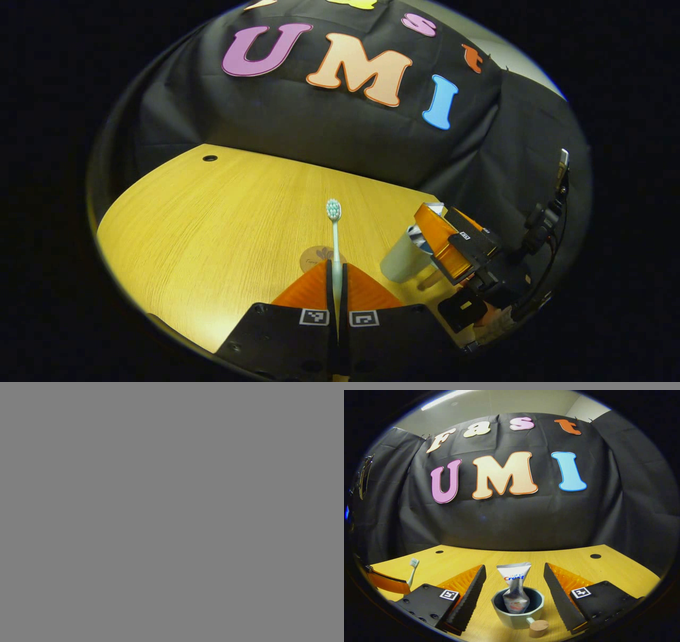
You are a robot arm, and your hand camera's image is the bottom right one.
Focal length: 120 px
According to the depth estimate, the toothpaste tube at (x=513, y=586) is thirteen centimetres from the camera.
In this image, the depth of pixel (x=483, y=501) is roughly sixty-two centimetres.
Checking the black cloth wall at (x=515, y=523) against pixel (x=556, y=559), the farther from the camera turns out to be the black cloth wall at (x=515, y=523).
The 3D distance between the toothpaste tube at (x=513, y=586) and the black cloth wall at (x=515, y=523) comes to forty-eight centimetres.
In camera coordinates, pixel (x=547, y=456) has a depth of fifty-seven centimetres.
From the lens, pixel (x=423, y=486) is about sixty-six centimetres away.
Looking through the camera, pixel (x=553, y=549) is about fifty-eight centimetres away.
